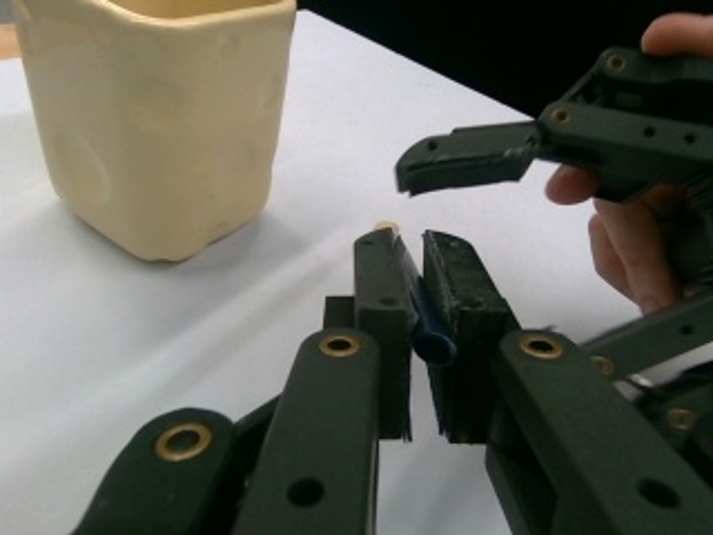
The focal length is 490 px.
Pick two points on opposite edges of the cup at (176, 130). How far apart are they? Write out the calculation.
Real size ~ 9.9 cm
Edges: (38, 130), (277, 130)
Apparent size = 277 - 38 = 239 px
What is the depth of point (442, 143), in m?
0.148
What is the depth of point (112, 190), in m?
0.197
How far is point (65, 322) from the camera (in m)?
0.195
